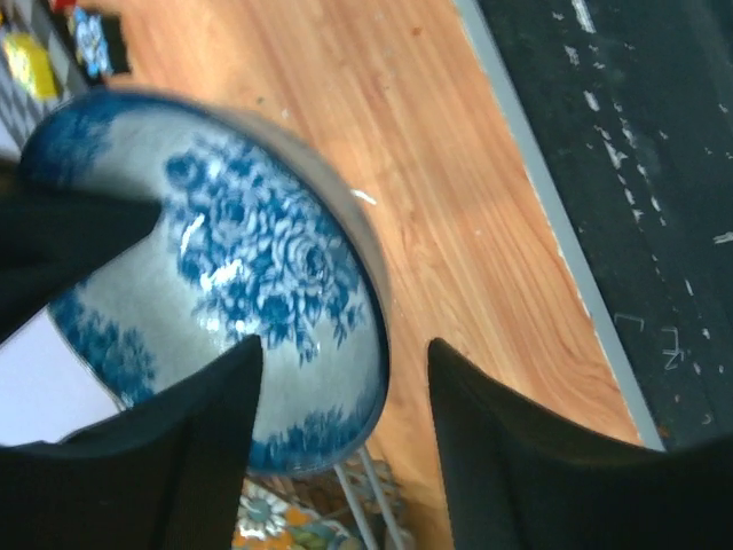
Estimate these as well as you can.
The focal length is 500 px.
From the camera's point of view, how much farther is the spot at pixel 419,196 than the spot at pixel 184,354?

9.7 cm.

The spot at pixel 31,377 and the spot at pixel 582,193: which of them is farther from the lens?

The spot at pixel 31,377.

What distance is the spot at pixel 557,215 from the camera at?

22.7 cm.

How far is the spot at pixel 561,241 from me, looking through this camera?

23.1 cm.

